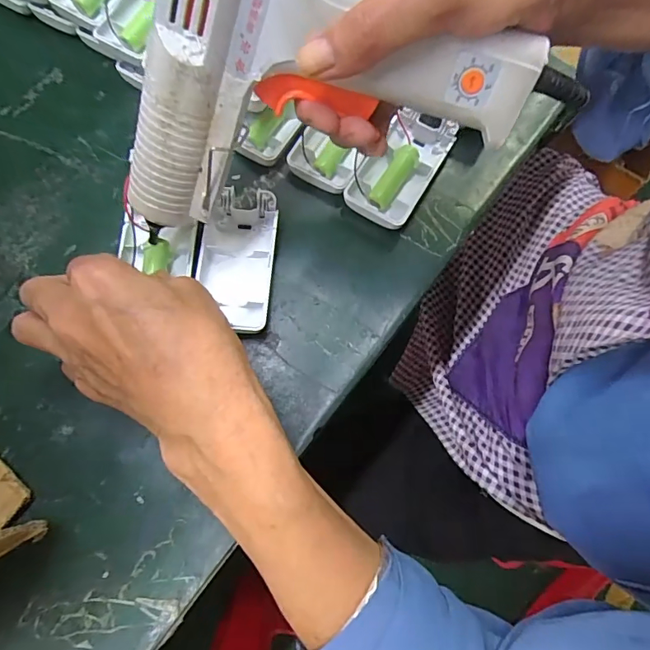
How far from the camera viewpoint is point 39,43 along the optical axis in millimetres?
348

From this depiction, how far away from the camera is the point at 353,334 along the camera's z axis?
0.963ft

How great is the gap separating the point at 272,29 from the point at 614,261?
29.1 centimetres

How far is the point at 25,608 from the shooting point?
24.5 cm

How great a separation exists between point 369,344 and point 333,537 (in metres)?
0.12

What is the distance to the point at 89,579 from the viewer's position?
0.817 feet

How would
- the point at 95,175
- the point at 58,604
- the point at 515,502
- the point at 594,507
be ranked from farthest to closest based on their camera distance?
the point at 515,502
the point at 95,175
the point at 594,507
the point at 58,604

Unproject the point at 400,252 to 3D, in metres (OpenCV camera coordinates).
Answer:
(0.051, -0.049, 0.312)

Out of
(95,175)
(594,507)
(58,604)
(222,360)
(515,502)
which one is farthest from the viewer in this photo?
(515,502)

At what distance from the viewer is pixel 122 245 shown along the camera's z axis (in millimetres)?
292

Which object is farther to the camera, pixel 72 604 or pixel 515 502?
pixel 515 502

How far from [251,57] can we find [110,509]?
243mm

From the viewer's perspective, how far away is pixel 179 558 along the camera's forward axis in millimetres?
254

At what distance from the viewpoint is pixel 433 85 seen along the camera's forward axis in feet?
0.67

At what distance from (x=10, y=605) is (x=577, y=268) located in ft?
1.43

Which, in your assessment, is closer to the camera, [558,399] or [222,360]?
[222,360]

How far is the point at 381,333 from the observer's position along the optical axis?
0.963 ft

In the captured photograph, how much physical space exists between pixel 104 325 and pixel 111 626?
0.16 m

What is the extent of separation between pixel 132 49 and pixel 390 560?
354mm

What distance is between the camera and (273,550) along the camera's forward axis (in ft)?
0.63

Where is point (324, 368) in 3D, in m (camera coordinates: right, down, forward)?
(0.000, 0.027, 0.286)

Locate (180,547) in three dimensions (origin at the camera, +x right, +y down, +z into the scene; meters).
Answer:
(-0.079, 0.121, 0.255)

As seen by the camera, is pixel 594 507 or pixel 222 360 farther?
pixel 594 507
